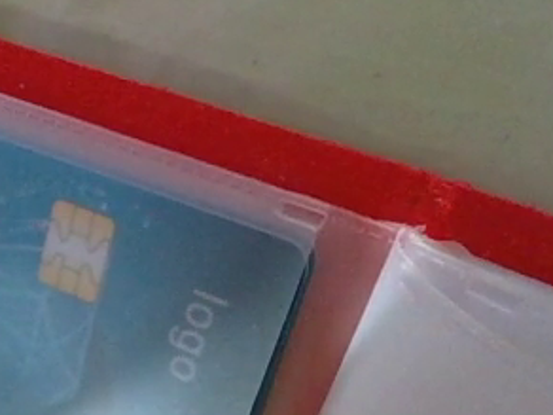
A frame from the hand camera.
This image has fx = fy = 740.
please estimate depth for the wallet at (116, 112)
A rough figure will do.
Answer:
84 mm
Depth to the spot at (55, 234), please. A rough figure will do.
Answer:
84 mm
Kindly provide the distance between the spot at (33, 165) and the wallet at (116, 112). A rough figure will do.
Answer:
12 mm
Estimate the camera's range to the spot at (321, 16). A rough figure will do.
Answer:
85 mm
Say the depth of the spot at (432, 237). A rough figure will do.
Answer:
79 mm
